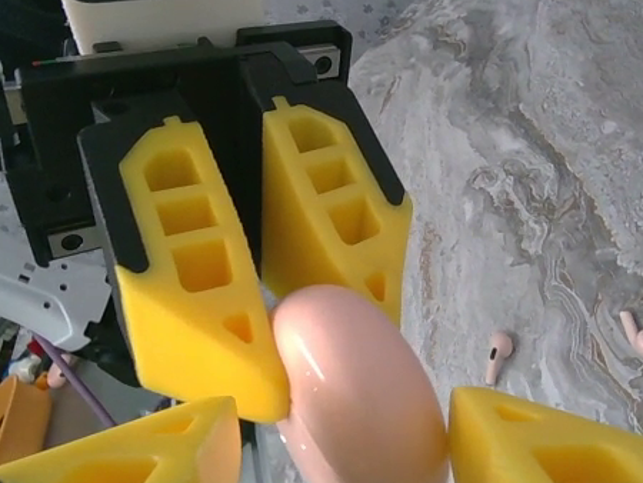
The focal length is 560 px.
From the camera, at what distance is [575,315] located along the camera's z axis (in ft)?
1.093

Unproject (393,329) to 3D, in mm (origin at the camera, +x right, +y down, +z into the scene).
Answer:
(13, 16, 101)

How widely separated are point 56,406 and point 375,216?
0.857 metres

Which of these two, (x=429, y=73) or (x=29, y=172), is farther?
(x=429, y=73)

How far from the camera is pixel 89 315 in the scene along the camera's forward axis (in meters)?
0.468

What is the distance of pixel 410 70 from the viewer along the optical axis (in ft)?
1.923

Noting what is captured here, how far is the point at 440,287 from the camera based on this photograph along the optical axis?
1.370 ft

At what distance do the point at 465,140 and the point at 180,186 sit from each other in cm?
38.8

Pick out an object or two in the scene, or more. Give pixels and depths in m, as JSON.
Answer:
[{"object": "pink charging case", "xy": [363, 412], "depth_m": 0.092}, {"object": "table", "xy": [620, 119], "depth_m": 0.370}]

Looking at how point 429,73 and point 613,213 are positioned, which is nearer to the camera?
point 613,213

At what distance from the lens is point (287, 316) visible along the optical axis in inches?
4.07

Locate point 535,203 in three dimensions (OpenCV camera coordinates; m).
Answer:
(0.151, -0.027, 0.390)

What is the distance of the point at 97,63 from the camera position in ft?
0.433

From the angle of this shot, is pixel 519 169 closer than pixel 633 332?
No

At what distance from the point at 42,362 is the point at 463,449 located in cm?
96.1

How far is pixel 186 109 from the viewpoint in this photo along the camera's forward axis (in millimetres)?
128

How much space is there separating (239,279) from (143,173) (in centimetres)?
3.1

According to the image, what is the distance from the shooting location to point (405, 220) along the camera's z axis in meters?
0.126
